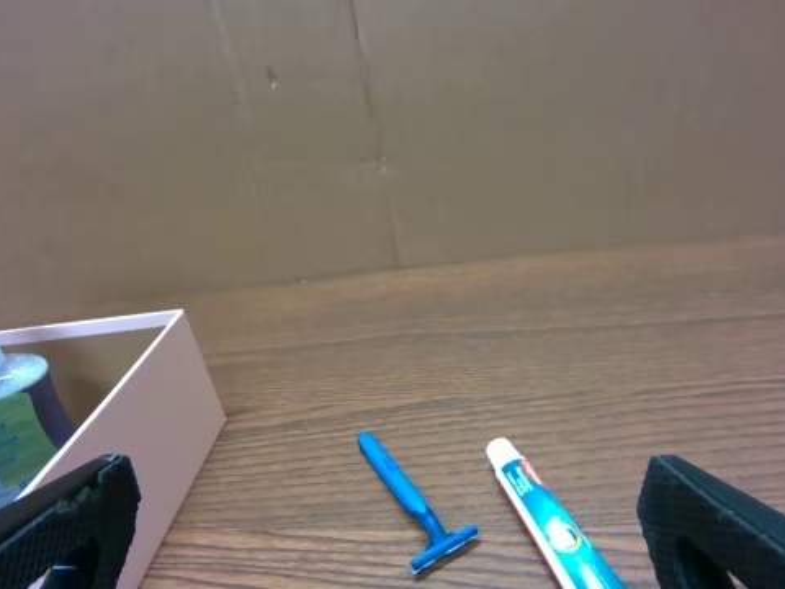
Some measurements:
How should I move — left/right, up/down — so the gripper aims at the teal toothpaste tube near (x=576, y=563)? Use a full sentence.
Pointing the fingers straight at the teal toothpaste tube calls for a shift of 3.6 inches right and 5.9 inches down.
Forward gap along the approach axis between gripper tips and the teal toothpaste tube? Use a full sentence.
In the gripper's forward direction, the gap from the tips to the teal toothpaste tube measures 4.1 inches.
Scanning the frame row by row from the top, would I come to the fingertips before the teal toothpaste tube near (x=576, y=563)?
Yes.
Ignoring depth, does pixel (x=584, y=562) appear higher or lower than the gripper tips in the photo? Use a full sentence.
Pixel (x=584, y=562) is lower in the photo.
